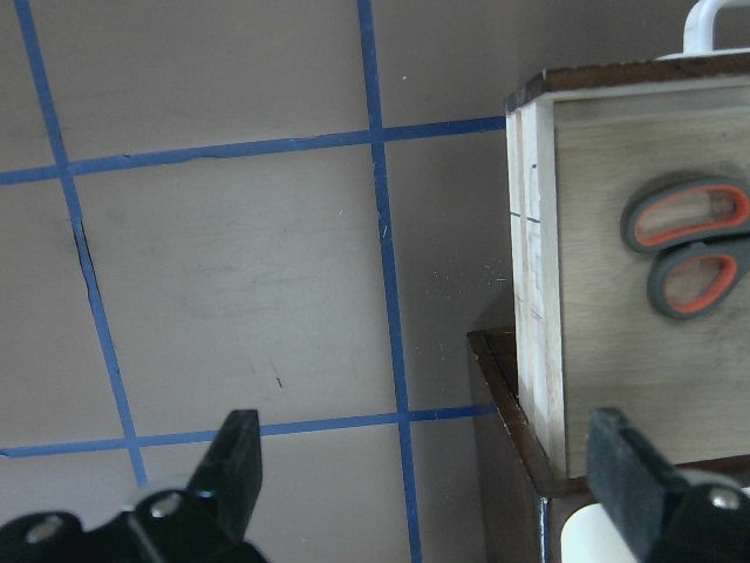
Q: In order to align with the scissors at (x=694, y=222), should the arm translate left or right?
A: right
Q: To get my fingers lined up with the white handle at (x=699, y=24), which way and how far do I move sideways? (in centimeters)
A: right: 13.4
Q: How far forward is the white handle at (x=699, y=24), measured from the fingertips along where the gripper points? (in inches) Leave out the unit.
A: 5.2
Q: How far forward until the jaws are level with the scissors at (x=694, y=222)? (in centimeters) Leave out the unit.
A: 16.9
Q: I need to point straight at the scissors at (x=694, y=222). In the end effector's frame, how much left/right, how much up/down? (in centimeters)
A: right: 16.2, up: 3.9
